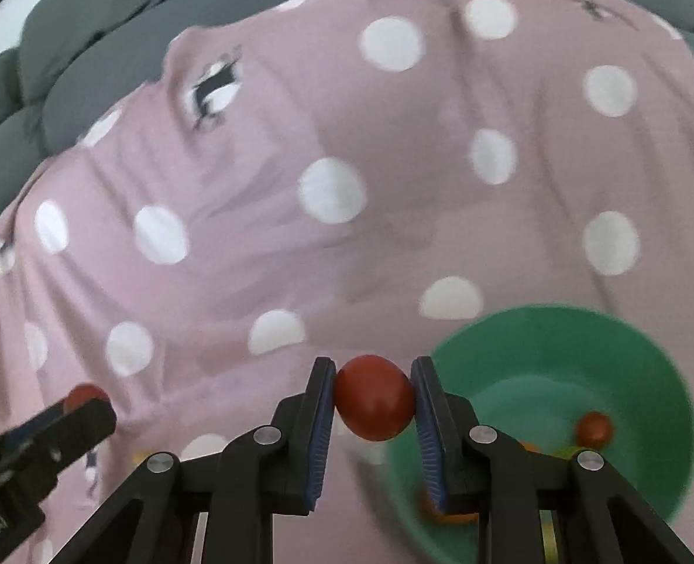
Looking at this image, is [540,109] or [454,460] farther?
[540,109]

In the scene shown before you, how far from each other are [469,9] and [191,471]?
50.3 cm

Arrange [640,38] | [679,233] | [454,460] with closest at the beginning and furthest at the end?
[454,460] → [679,233] → [640,38]

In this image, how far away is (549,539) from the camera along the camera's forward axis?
0.144 metres

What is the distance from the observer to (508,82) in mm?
354

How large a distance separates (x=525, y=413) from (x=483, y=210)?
24.1 cm

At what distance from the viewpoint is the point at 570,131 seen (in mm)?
332

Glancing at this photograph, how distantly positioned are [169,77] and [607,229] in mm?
526

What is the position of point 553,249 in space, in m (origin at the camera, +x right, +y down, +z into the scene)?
(0.232, -0.036, 0.358)

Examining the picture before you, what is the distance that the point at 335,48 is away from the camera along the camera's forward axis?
12.61 inches

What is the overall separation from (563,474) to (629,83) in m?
0.452

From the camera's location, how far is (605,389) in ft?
0.747

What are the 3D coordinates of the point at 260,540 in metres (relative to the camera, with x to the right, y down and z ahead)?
(-0.017, 0.047, 0.052)

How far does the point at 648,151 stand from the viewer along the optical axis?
275 millimetres

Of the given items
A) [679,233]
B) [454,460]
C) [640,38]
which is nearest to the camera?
[454,460]

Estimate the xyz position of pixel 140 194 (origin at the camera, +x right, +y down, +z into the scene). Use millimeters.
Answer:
(-234, -96, 350)

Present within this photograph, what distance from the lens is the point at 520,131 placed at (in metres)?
0.371

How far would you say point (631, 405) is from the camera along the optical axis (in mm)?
202

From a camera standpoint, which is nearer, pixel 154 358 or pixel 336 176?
pixel 336 176

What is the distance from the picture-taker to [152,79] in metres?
0.415

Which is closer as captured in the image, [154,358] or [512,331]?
[512,331]

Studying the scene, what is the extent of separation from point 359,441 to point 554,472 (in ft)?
0.705

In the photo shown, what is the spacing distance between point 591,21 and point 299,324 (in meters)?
0.562
